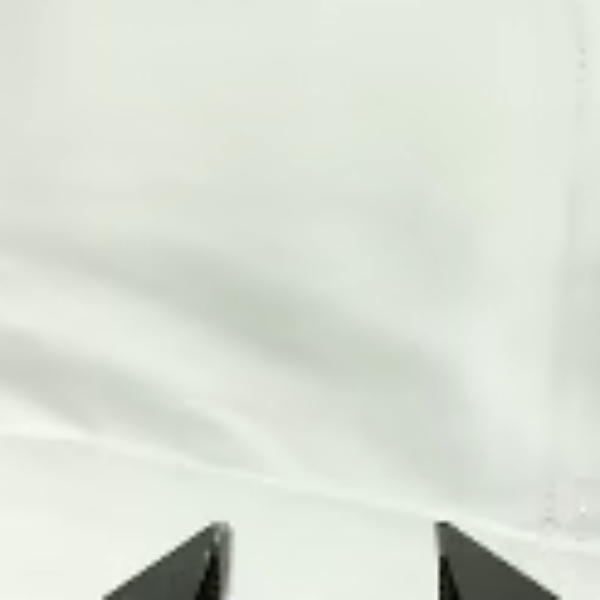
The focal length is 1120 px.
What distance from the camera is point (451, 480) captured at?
24.6cm

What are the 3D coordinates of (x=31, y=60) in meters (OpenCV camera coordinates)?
(-0.060, -0.053, 0.252)

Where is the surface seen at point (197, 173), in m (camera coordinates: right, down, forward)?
(-0.022, -0.028, 0.246)

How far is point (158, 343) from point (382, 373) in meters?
0.055

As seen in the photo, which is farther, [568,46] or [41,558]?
[41,558]

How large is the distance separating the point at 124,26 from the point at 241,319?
2.67 inches

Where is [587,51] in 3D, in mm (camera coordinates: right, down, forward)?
(53, -46, 212)

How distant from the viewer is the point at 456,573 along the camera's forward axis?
14.4cm

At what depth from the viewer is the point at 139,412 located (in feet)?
0.885

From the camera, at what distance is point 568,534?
243 millimetres

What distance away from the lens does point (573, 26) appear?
212 millimetres

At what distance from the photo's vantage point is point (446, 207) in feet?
0.752

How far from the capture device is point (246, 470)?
0.869ft

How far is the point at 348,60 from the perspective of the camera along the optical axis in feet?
0.748

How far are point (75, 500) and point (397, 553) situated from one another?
0.277 feet

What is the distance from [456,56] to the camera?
0.723 ft

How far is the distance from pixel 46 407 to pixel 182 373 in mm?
40

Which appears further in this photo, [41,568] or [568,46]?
[41,568]

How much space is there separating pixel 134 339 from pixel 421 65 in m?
0.092

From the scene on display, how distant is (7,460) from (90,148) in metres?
0.087
